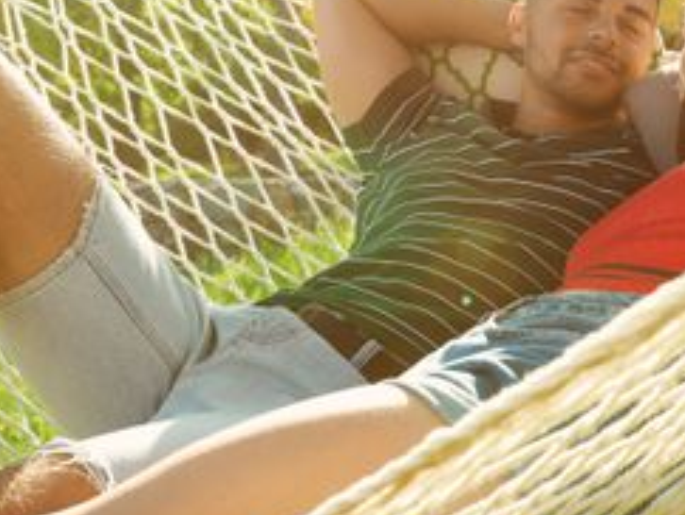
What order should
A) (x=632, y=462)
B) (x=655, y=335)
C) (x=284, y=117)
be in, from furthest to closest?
(x=284, y=117)
(x=632, y=462)
(x=655, y=335)

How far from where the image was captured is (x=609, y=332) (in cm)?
82

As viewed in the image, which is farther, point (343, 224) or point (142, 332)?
point (343, 224)

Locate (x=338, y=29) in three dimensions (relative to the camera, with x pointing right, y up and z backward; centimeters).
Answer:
(-1, 28, -198)

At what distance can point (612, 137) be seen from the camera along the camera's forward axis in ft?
5.94

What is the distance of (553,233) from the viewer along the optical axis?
1727mm

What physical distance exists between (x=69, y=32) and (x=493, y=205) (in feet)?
2.85

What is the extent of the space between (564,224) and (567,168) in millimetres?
78

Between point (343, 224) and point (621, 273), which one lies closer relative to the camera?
point (621, 273)

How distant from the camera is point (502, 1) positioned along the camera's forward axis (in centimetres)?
199

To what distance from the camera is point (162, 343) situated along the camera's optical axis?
1.57 meters

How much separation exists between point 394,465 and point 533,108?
3.43 ft

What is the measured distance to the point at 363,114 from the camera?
194 cm

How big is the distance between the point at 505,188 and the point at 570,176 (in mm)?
73

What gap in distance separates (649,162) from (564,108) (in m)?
0.12

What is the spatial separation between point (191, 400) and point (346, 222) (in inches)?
31.2

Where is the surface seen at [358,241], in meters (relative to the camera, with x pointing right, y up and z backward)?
(0.02, 0.02, -1.87)

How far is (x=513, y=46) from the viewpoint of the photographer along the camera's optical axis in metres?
1.97

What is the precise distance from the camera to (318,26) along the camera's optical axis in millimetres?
2002

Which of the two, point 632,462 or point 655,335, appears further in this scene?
point 632,462

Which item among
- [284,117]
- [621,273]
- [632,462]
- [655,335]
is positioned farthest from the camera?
[284,117]

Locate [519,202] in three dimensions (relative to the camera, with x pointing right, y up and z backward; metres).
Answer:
(0.19, 0.06, -1.75)

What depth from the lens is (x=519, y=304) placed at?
151cm
